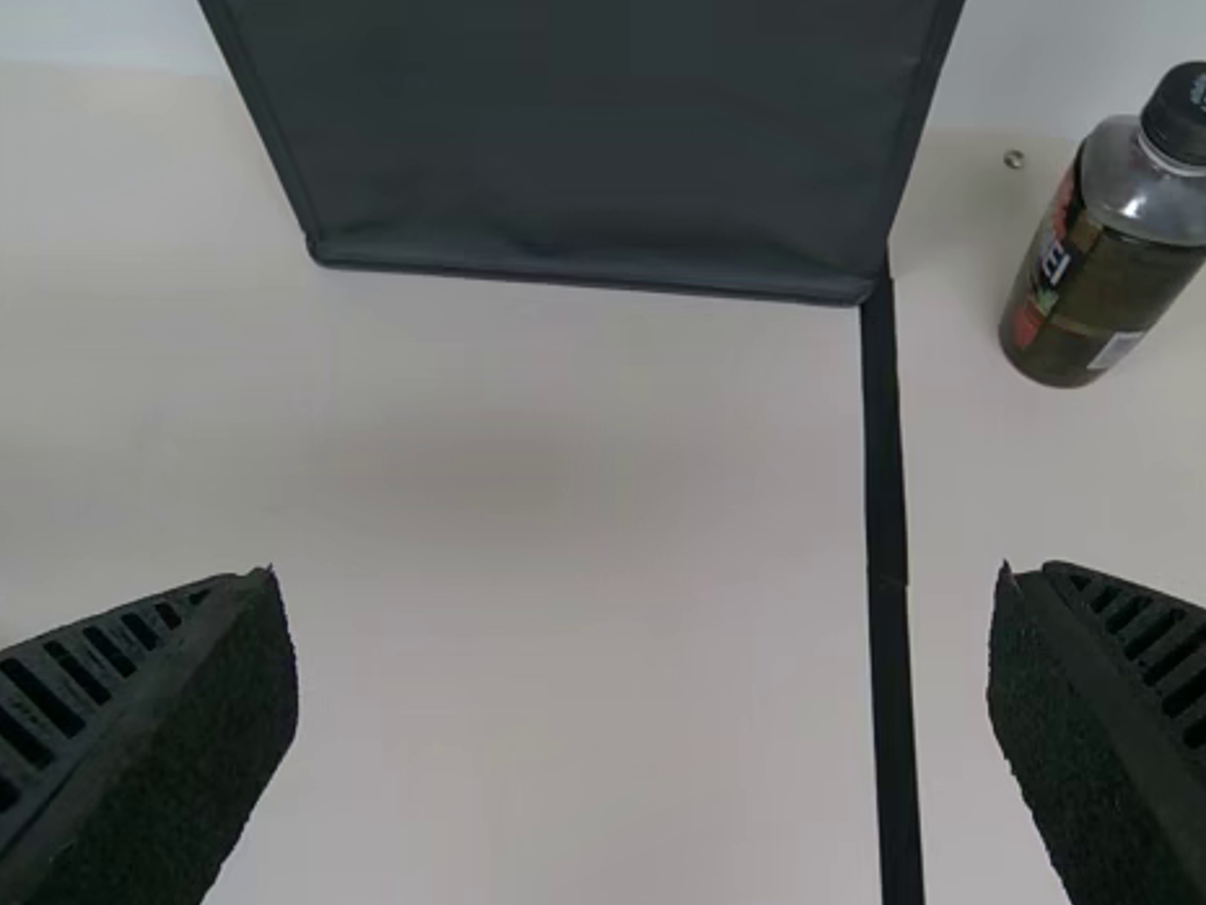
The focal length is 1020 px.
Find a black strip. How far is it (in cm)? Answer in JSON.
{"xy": [883, 429], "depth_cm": 51.0}
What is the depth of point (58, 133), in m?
0.56
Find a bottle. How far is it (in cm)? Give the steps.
Pixel: (1137, 219)
Opposite edges: (1062, 186), (1201, 262)
Size in pixels = √((1201 − 1062)² + (262 − 186)²) = 158 px
True size ≈ 6.8 cm
Distance = focal length × true size ÷ size in pixels = 1020 × 6.8 ÷ 158 = 43.9 cm
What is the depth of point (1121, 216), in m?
0.43
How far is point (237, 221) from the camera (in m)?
0.54
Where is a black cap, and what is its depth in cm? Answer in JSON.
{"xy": [1199, 115], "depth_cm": 39.5}
